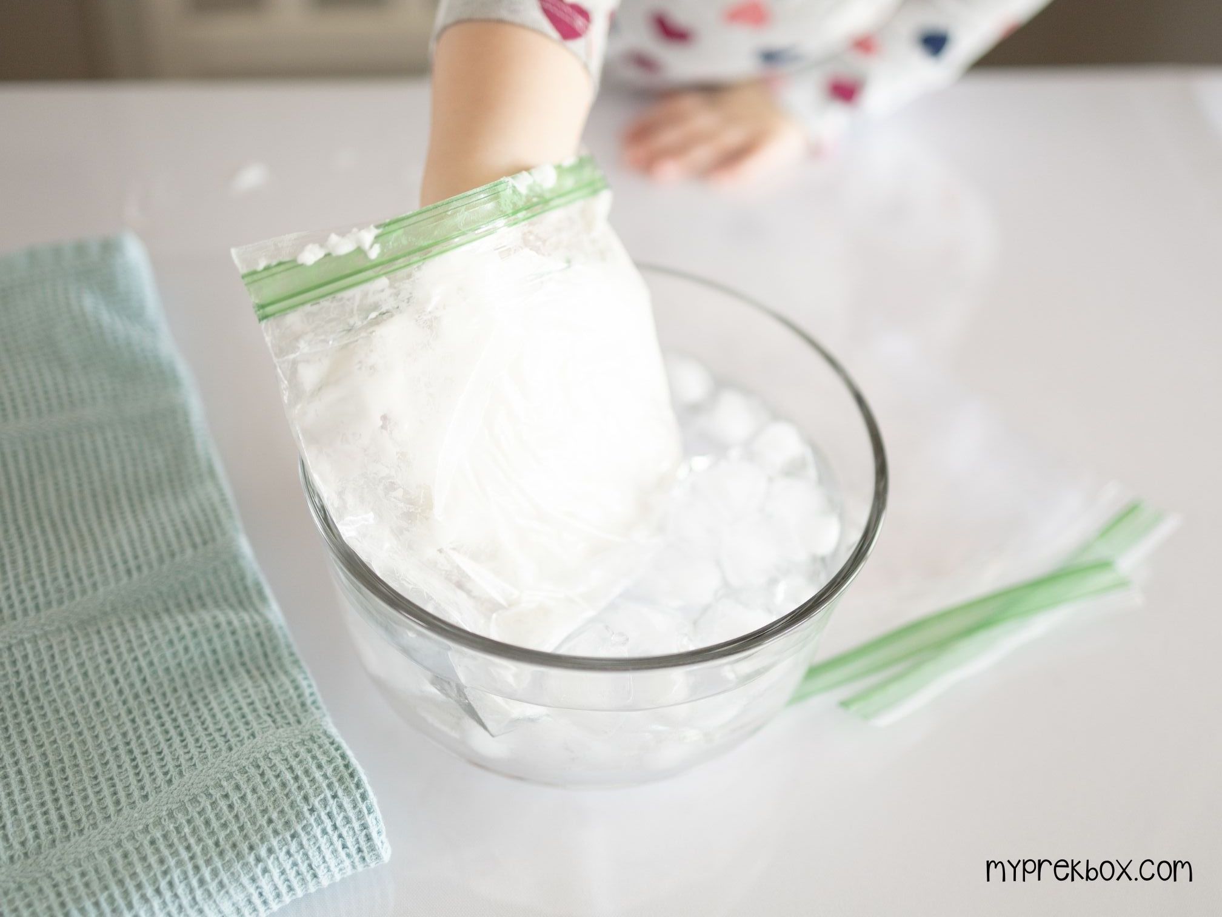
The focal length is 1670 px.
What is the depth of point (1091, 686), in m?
0.689
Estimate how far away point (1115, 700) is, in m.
0.685
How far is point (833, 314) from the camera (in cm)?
86.6
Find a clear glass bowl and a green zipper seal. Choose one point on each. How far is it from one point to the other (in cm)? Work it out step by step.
Clear glass bowl: at (664, 689), depth ≈ 57.6 cm
Green zipper seal: at (981, 621), depth ≈ 70.4 cm
Offset in the image plane ≈ 13.8 cm
Depth offset = 70.4 - 57.6 = 12.8 cm
Total distance = √(offset in the image plane² + depth offset²) = √(13.8² + 12.8²) = 18.8 cm
